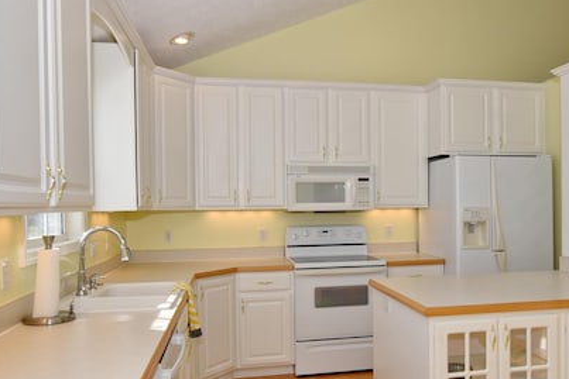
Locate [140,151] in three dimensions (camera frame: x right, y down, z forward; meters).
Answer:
(-0.80, -0.21, 2.88)

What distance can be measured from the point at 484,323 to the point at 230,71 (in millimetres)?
2994

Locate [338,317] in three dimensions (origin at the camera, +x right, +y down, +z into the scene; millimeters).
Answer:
(419, 993, 3742)

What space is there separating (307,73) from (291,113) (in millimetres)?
551

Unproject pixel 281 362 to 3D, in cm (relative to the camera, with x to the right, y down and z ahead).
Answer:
(-2, 132, 372)

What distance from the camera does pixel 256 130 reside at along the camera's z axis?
3.96m

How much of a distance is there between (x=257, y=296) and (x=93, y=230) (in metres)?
1.63

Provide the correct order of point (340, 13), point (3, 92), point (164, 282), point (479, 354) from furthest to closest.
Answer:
point (340, 13) → point (164, 282) → point (479, 354) → point (3, 92)

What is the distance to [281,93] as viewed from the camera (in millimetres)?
3987

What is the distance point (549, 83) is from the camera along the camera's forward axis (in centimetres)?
399

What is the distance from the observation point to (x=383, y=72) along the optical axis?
4419mm

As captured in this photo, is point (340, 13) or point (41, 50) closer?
point (41, 50)

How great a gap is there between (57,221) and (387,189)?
98.3 inches

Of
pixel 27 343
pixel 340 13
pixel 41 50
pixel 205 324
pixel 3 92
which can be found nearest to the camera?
pixel 3 92

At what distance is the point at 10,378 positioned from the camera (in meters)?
1.37

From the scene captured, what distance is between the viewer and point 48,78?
142 centimetres

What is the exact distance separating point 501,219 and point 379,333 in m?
1.61

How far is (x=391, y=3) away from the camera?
442 centimetres

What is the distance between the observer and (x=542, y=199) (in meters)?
3.75

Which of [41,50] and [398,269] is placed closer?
[41,50]

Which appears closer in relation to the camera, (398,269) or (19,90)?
(19,90)

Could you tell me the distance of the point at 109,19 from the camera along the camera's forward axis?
2171mm

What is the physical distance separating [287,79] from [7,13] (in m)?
3.23
